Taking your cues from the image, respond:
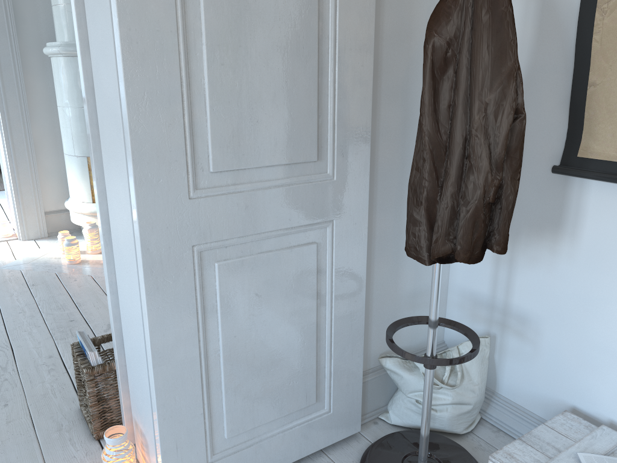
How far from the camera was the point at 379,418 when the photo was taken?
6.17 ft

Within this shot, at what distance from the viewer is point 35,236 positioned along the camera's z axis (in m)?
3.91

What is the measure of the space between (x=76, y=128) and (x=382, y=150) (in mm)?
2587

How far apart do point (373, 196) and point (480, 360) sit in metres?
0.66

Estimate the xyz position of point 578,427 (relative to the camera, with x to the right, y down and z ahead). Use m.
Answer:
(0.76, 0.53, 1.51)

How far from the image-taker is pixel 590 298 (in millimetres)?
1538

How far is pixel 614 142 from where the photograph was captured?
1.39 metres

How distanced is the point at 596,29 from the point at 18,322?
104 inches

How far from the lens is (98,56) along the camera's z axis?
1256mm

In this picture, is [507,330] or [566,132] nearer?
[566,132]

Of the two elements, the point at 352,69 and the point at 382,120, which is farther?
the point at 382,120

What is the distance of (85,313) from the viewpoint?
271 cm

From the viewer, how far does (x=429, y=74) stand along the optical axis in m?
1.15

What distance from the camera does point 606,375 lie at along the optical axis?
60.5 inches

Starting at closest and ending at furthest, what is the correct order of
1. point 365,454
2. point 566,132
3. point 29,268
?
point 566,132
point 365,454
point 29,268

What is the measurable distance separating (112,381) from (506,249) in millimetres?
1297

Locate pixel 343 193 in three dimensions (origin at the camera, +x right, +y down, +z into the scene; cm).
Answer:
(10, -13, 148)

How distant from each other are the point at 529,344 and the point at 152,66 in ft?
4.60

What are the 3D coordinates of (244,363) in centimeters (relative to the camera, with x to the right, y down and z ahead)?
(-17, 33, 144)

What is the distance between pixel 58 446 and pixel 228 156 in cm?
118

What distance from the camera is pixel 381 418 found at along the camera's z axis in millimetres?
1868

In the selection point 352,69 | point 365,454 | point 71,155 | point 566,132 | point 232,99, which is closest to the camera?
point 232,99

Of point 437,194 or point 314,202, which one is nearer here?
point 437,194
